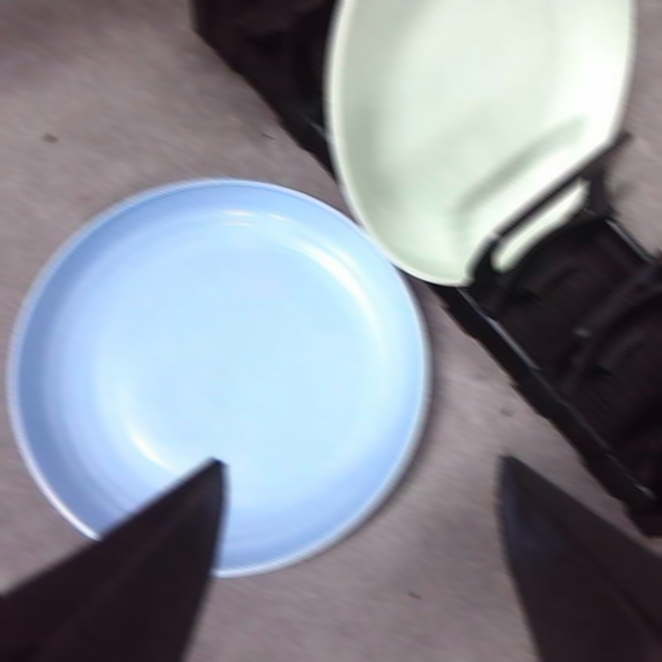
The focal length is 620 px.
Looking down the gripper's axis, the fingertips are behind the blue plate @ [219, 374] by 189mm.
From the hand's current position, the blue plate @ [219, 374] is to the left.
